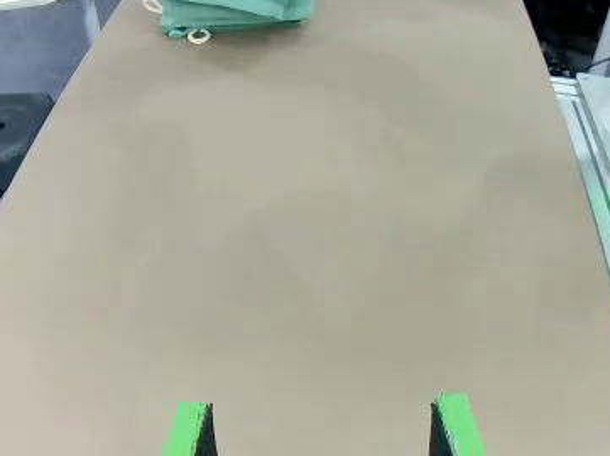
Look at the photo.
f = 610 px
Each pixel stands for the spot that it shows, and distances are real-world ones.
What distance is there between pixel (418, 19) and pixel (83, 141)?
18.4 inches
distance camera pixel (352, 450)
16.4 inches
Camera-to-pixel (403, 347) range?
18.6 inches
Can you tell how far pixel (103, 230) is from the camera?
21.9 inches
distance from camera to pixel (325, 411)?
17.2 inches
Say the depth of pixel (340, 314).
19.4 inches
